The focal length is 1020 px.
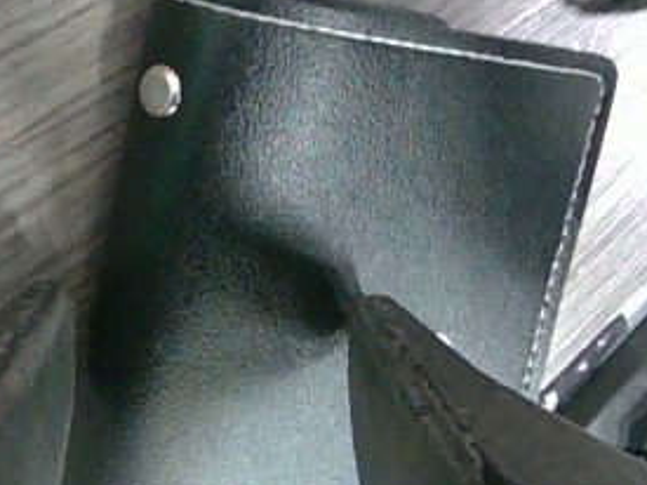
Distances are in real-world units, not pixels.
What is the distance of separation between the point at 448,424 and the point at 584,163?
85mm

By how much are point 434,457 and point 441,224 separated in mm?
72

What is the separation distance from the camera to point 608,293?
0.961ft

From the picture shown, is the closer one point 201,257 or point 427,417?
point 427,417

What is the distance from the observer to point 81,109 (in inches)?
5.49

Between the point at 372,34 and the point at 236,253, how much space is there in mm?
36

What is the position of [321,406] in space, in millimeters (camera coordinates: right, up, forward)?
(-1, -25, 161)

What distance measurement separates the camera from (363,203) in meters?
0.149

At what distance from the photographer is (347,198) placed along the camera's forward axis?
5.82 inches

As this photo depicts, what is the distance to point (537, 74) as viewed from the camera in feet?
0.512

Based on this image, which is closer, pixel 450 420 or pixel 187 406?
pixel 450 420

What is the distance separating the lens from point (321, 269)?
0.151 meters

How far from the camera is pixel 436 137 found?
0.151m

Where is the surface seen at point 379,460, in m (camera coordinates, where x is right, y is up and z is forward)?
(0.006, -0.024, 0.116)

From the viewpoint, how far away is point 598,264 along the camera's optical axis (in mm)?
284

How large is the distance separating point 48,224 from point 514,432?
0.078 metres

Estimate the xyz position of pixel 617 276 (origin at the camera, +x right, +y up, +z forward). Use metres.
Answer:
(0.081, -0.009, 0.295)

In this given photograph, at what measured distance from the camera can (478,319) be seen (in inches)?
6.64

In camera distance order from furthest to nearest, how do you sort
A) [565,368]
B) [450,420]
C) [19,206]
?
[565,368]
[19,206]
[450,420]

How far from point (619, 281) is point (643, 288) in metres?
0.017

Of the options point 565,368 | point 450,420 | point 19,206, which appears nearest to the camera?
point 450,420
